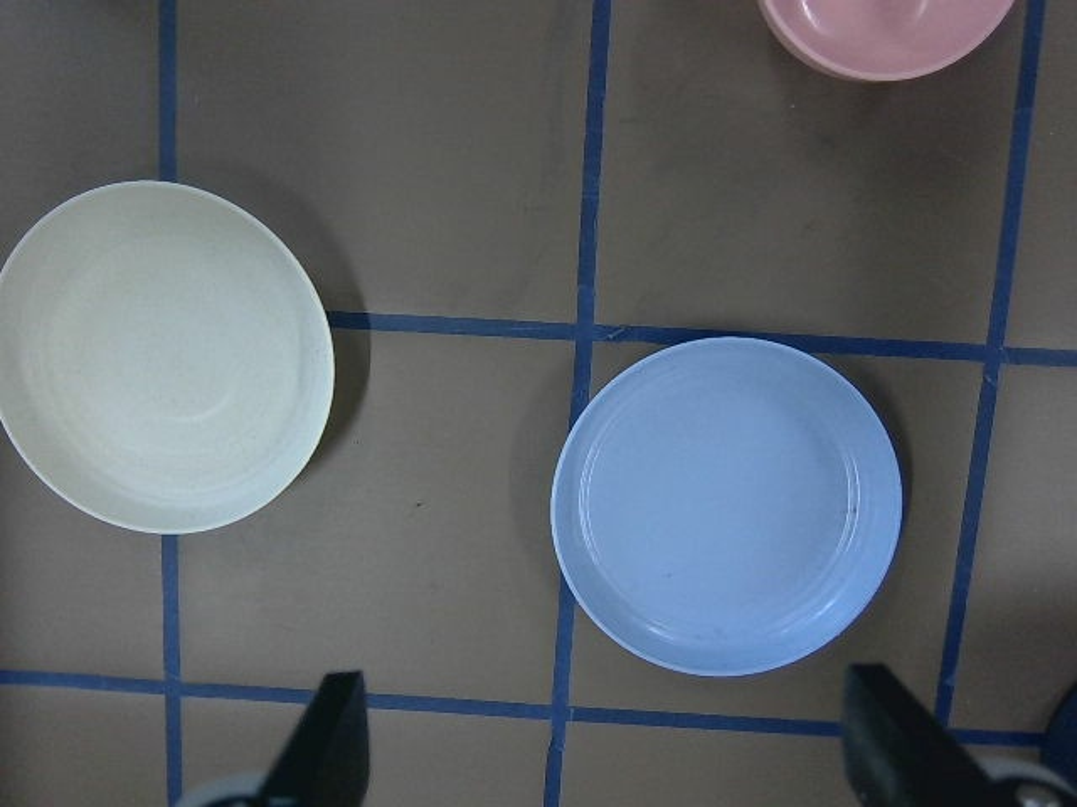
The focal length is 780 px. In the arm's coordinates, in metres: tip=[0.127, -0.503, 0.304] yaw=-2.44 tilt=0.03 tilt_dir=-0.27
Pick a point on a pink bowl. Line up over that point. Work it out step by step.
Pink bowl: pixel (869, 41)
Where the gripper would land: (576, 464)
Offset right in the picture: about 0.162 m
Offset up in the picture: about 0.231 m
Picture right, in the arm's axes = (cos(yaw), sin(yaw)) = (cos(-2.44), sin(-2.44)) = (-0.764, -0.645)
Picture up, in the arm's axes = (-sin(yaw), cos(yaw)) = (0.645, -0.764)
Move = offset right * picture right + offset up * picture up = 0.162 * (-0.764, -0.645) + 0.231 * (0.645, -0.764) = (0.025, -0.281) m
Target = tip + move = (0.127, -0.503) + (0.025, -0.281) = (0.152, -0.784) m
Distance to move = sqrt(0.025^2 + (-0.281)^2) = 0.282 m
Lined up already (within 0.02 m)? 0.282 >= 0.02, so no
